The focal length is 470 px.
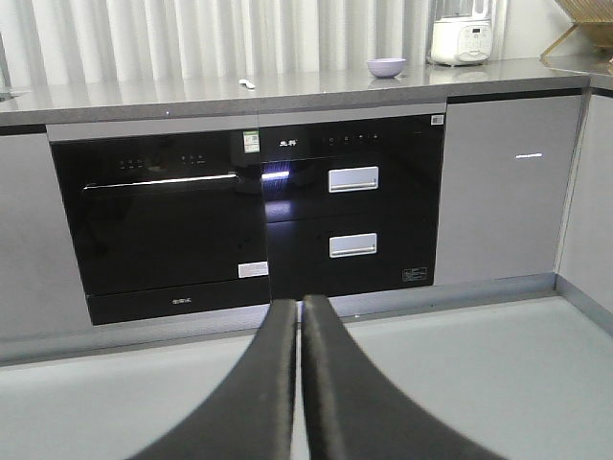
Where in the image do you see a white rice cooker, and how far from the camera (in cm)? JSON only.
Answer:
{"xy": [463, 40], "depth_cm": 180.6}

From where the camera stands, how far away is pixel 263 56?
1.968 m

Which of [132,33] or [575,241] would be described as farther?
[132,33]

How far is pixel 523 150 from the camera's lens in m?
1.555

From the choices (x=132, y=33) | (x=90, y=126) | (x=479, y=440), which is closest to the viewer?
(x=479, y=440)

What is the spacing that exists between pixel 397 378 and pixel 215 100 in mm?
977

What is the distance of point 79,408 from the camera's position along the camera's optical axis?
137.6 cm

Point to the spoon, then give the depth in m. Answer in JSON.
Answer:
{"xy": [247, 84], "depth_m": 1.593}

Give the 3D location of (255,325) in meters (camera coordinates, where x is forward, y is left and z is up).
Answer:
(1.666, 0.140, -0.406)

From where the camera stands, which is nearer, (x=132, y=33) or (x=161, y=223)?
(x=161, y=223)

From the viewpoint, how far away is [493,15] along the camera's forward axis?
188.2 centimetres

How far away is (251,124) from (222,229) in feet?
1.138

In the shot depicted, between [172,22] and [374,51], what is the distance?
0.819 metres

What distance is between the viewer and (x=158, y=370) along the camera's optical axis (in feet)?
4.975

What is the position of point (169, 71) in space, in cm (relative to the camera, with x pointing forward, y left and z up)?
(194.3, 51.4, 56.2)

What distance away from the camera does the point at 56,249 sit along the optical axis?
4.719ft

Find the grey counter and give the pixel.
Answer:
(144, 96)

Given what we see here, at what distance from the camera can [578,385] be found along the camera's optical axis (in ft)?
4.455

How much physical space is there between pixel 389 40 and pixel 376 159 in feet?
2.486

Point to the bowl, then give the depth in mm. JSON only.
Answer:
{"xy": [387, 66], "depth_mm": 1574}

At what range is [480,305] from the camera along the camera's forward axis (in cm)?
175.7
